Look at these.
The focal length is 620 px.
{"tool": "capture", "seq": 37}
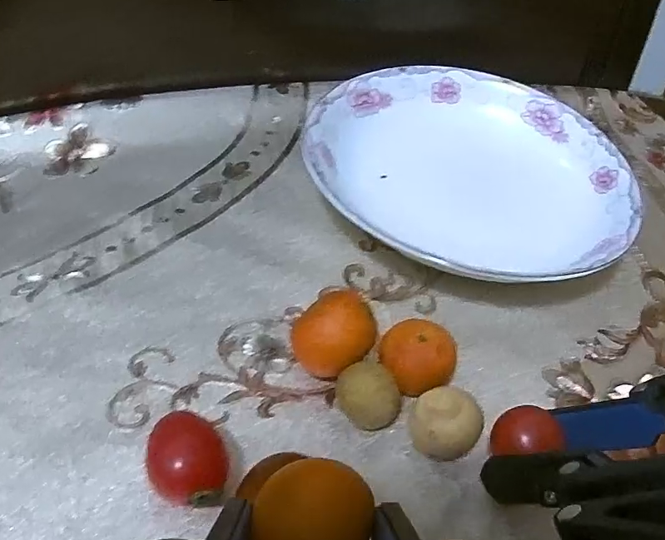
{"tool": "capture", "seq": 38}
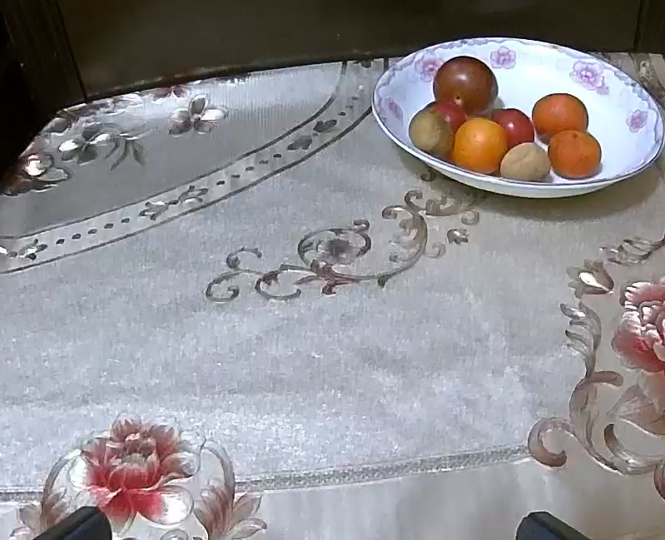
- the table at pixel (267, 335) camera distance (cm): 29
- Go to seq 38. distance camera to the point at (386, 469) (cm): 23
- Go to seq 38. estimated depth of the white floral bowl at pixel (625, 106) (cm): 37
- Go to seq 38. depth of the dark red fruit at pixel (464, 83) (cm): 37
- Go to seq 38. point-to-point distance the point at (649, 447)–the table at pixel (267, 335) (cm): 18
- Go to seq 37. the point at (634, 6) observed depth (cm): 39
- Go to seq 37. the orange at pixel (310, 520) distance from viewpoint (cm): 13
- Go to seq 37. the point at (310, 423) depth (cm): 23
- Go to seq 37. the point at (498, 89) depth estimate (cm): 37
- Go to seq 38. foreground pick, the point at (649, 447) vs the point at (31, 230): point at (649, 447)
